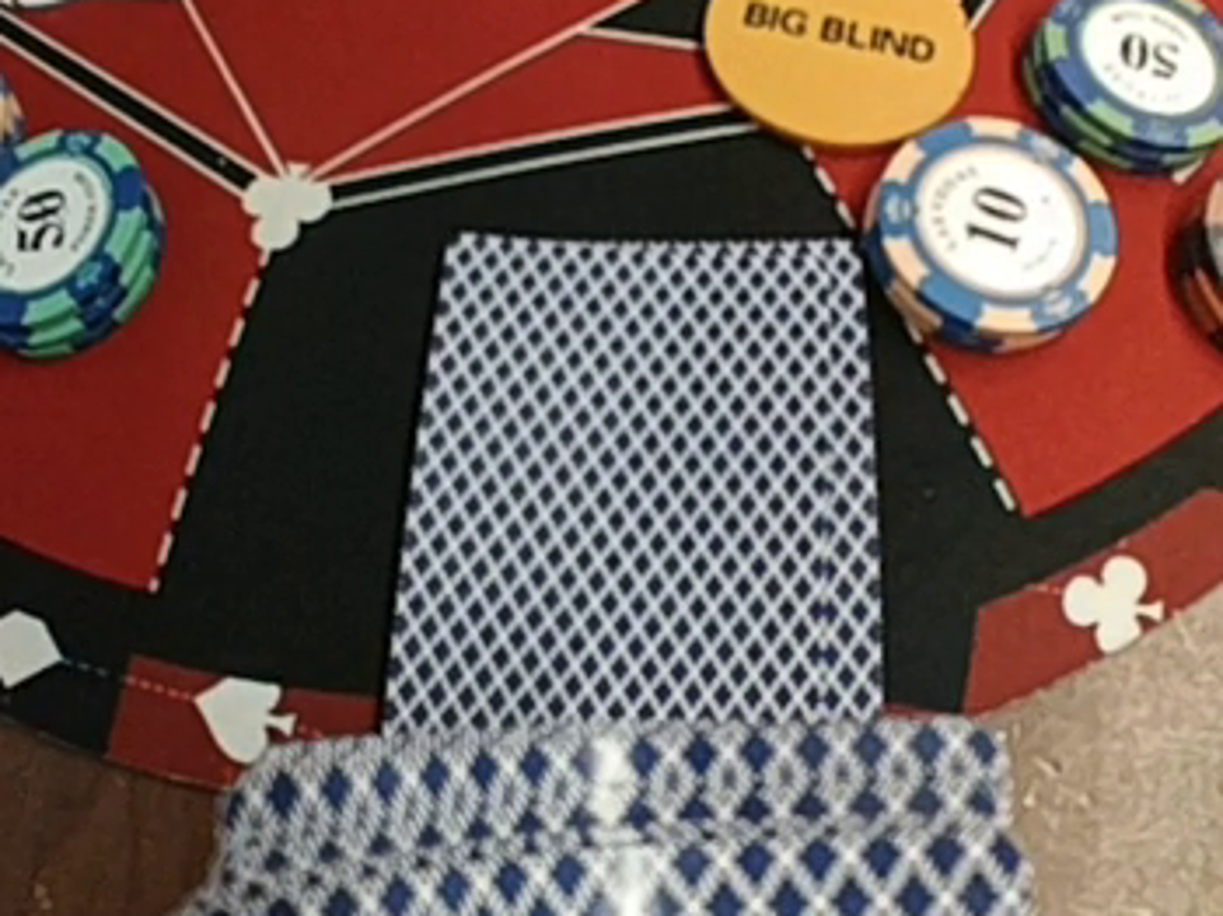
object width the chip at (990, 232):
0.040 meters
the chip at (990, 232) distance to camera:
0.178 meters
